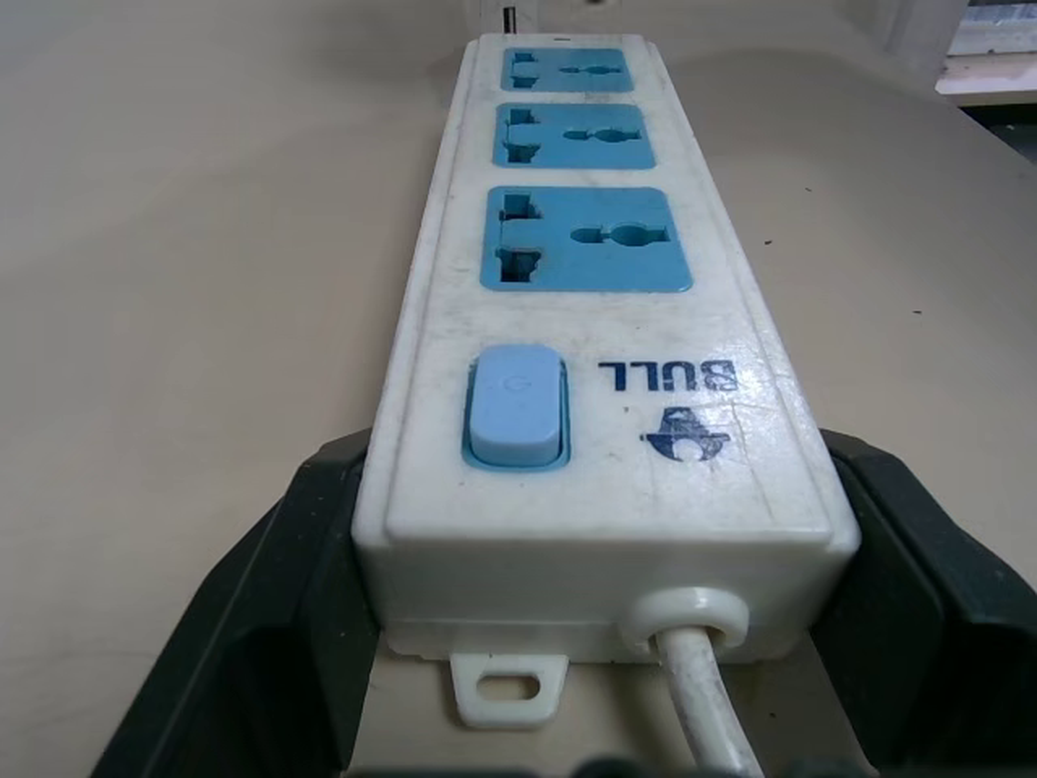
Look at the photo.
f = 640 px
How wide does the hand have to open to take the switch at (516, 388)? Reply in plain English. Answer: It measures about 1.1 cm.
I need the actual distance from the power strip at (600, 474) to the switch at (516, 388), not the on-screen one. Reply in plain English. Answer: Approximately 1.5 cm.
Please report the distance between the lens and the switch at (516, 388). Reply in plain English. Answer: I'd say 7.9 cm.
